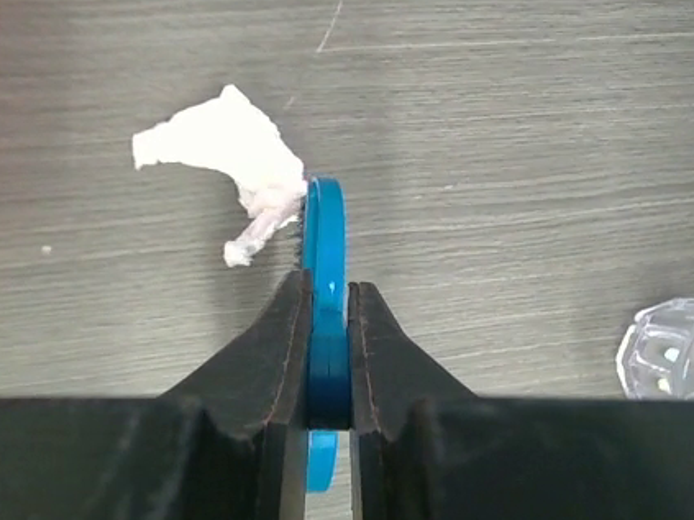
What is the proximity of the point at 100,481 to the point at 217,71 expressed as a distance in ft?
0.924

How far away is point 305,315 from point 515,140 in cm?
23.4

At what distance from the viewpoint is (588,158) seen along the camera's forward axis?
32.8cm

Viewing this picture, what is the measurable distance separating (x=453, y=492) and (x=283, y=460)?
1.62 inches

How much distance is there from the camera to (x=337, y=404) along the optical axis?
10.8 cm

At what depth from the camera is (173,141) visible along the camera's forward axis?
28.9cm

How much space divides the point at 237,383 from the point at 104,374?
0.751 ft

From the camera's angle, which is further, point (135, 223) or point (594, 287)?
point (594, 287)

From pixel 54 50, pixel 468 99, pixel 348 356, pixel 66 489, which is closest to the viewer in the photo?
pixel 66 489

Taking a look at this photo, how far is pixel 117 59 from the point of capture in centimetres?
28.4

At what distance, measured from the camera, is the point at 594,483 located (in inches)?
1.29

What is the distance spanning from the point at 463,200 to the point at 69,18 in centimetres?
20.2

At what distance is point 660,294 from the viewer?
1.113 ft

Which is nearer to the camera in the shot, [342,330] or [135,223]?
[342,330]

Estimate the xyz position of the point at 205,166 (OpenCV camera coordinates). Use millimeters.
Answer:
(-65, -43, 293)

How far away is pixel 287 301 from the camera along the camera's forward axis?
124mm

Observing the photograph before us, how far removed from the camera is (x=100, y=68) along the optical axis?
283 mm

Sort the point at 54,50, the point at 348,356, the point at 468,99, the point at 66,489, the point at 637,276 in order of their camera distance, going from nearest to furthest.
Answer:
1. the point at 66,489
2. the point at 348,356
3. the point at 54,50
4. the point at 468,99
5. the point at 637,276

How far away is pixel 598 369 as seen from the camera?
33.5cm

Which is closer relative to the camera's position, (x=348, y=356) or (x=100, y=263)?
(x=348, y=356)

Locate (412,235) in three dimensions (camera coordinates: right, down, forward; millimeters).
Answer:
(32, -12, 313)

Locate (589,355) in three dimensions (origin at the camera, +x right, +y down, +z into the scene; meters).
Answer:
(0.124, 0.049, 0.333)

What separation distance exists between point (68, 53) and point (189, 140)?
6.6 cm
